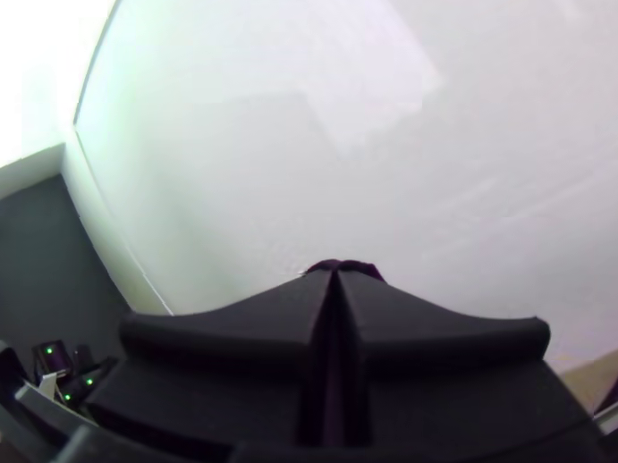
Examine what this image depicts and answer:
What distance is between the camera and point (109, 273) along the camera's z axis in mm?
1422

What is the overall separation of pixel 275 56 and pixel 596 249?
2.037 feet

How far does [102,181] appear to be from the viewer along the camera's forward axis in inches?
39.34

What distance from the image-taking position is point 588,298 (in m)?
0.35

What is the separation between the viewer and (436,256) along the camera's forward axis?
46.9 centimetres

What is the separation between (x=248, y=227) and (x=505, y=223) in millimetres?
495

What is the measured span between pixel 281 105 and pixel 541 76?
41.1cm

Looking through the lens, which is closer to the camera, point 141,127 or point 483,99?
point 483,99

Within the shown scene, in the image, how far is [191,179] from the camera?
2.253 ft

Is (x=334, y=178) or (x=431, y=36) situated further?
(x=334, y=178)

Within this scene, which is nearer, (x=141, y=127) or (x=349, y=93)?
(x=349, y=93)

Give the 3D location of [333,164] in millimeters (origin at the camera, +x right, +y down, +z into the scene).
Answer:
(39, -109, 489)

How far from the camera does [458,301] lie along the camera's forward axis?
48.3cm

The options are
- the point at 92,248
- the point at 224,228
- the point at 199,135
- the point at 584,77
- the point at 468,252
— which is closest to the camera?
the point at 584,77

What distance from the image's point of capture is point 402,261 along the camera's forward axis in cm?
50.4

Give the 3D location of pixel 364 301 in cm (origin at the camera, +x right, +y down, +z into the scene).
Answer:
(1.2, 1.5, 6.4)

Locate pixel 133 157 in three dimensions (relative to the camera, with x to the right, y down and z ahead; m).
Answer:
(-0.533, -0.203, 0.798)

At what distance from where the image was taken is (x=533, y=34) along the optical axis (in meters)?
0.25

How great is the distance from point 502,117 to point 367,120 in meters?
0.20

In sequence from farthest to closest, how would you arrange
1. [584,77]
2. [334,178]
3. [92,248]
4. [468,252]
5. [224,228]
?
[92,248], [224,228], [334,178], [468,252], [584,77]

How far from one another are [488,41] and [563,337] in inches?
20.67

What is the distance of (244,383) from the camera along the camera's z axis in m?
0.04

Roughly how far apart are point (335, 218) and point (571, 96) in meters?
0.43
